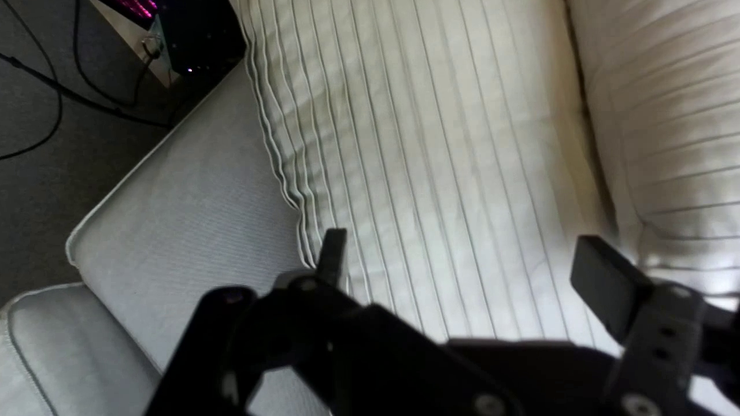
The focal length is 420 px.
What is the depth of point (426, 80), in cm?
25.9
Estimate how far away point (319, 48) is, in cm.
27.8
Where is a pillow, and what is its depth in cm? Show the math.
Pixel: (428, 136)
Edge pixels: (277, 175), (595, 175)
Apparent size = 595 - 277 = 318 px
Actual size ≈ 20.6 cm
Distance from the camera = focal length · actual size / apparent size = 420 · 20.6 / 318 = 27.2 cm
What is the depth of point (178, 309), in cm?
43.6
